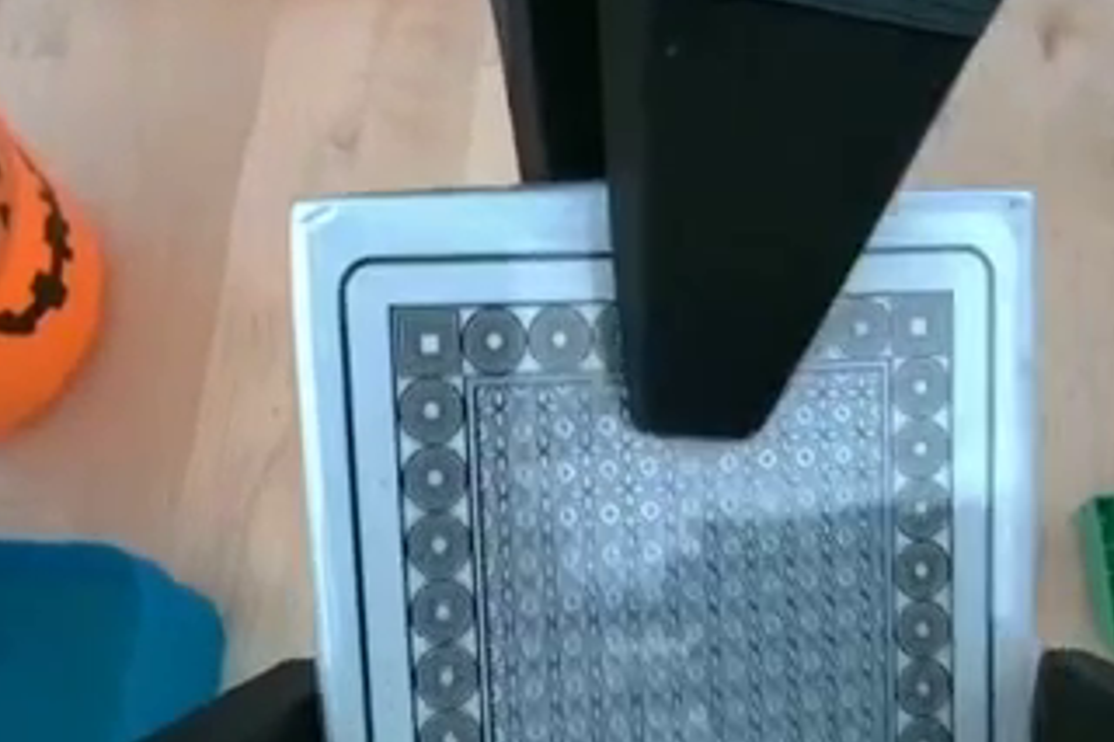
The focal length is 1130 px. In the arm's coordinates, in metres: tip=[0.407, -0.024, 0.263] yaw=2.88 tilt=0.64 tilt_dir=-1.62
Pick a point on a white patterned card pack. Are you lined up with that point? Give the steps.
White patterned card pack: pixel (670, 694)
Where the gripper would land if it went straight down: (677, 691)
Offset right in the image: about 0.000 m
Offset up in the image: about -0.001 m
Image right, in the arm's axes = (cos(yaw), sin(yaw)) = (cos(2.88), sin(2.88)) = (-0.966, 0.259)
Image up, in the arm's axes = (-sin(yaw), cos(yaw)) = (-0.259, -0.966)
Move = offset right * image right + offset up * image up = 0.000 * (-0.966, 0.259) + (-0.001) * (-0.259, -0.966) = (0.000, 0.001) m
Target = tip + move = (0.407, -0.024) + (0.000, 0.001) = (0.407, -0.023) m
Distance to move = sqrt(0.000^2 + 0.001^2) = 0.001 m
Lined up (within 0.02 m)? 0.001 < 0.02, so yes
